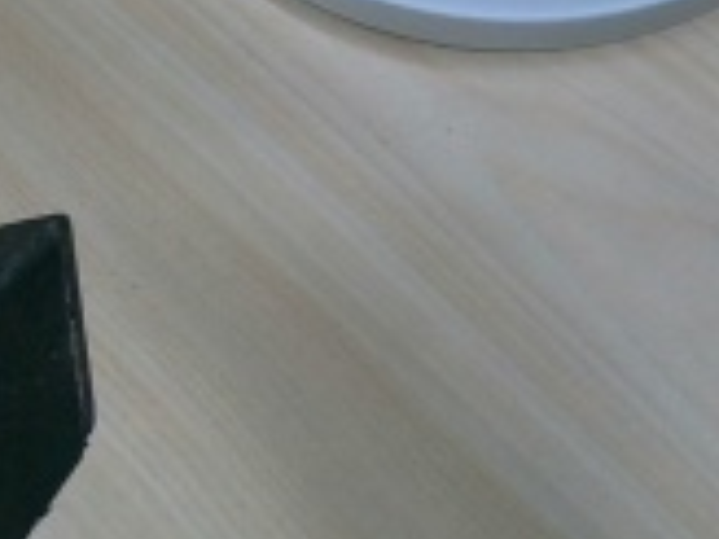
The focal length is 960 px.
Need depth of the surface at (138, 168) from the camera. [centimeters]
It's about 23.4 cm away.
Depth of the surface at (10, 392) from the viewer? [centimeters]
It's roughly 8.0 cm from the lens.
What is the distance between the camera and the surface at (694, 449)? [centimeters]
The depth is 20.0 cm.
